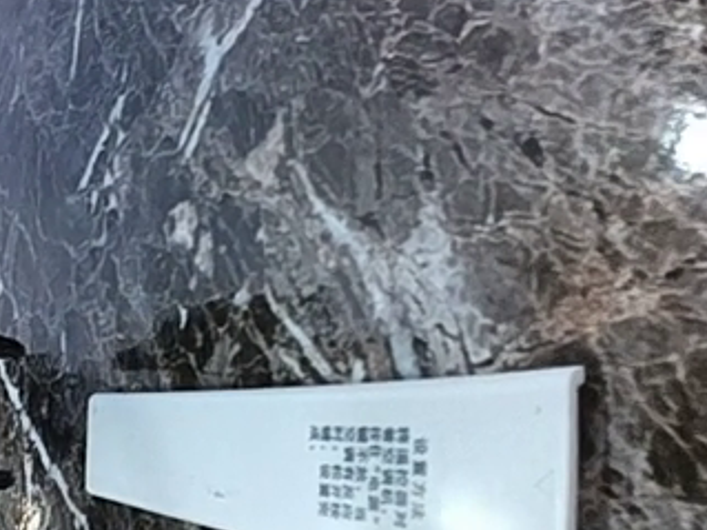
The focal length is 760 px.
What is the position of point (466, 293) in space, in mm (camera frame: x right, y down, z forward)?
(17, 4, 111)

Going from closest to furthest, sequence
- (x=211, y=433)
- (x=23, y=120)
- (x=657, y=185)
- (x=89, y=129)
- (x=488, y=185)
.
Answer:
(x=657, y=185), (x=488, y=185), (x=211, y=433), (x=89, y=129), (x=23, y=120)

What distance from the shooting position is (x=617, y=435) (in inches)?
3.50

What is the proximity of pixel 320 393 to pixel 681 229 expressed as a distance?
69 mm

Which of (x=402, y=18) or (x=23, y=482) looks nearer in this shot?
(x=402, y=18)

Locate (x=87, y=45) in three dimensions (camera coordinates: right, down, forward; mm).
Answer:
(-96, -81, 258)

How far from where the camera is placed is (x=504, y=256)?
10.7 cm

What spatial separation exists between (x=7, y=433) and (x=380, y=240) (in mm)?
213

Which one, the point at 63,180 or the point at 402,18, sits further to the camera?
the point at 63,180

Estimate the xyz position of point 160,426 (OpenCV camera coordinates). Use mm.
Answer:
(-45, 38, 172)

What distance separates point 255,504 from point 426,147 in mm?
73

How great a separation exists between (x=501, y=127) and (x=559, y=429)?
4.4 cm

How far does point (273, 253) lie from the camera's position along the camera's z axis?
150mm

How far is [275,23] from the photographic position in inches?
6.36

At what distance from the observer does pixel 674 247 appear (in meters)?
0.087

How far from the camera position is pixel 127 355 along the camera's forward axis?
194 millimetres

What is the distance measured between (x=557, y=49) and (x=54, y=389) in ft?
0.651

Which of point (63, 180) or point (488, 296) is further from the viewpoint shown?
point (63, 180)

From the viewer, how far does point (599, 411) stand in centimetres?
9.1

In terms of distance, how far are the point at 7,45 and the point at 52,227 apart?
17.3 centimetres

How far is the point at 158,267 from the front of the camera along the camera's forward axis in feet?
0.614

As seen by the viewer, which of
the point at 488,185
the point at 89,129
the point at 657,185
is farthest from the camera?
the point at 89,129

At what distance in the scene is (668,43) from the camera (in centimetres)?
9.0
